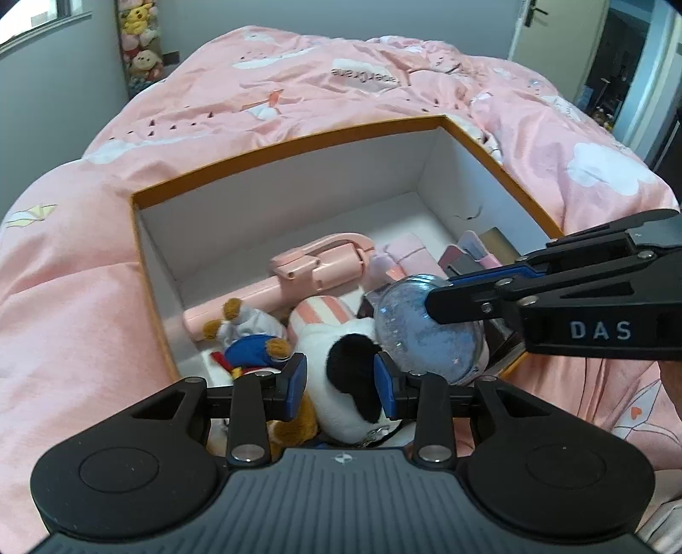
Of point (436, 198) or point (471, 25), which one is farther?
point (471, 25)

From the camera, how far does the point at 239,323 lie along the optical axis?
0.21m

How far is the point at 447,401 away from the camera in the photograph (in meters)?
0.09

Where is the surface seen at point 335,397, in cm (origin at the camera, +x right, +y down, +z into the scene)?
(-0.5, 6.5, 17.7)

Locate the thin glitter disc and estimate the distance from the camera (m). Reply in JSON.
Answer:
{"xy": [420, 327], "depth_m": 0.167}

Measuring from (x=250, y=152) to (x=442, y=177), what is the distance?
0.21 m

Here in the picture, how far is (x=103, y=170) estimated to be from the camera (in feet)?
0.83

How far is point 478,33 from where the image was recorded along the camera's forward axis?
4.975ft

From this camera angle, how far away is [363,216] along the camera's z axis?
34.4 centimetres

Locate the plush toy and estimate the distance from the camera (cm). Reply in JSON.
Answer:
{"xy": [341, 366], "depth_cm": 16.7}

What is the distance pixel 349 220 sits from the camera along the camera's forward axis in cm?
33.7

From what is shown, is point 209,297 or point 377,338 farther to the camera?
point 209,297

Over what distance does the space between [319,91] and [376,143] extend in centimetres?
39.2

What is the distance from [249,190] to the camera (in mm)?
241

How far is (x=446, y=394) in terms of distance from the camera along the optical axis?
9.0 centimetres

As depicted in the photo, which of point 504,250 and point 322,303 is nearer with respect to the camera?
point 322,303

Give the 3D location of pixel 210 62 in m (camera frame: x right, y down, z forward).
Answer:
(-0.366, -0.618, 0.663)

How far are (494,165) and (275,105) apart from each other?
412 mm

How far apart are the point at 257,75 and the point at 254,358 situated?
0.64 meters
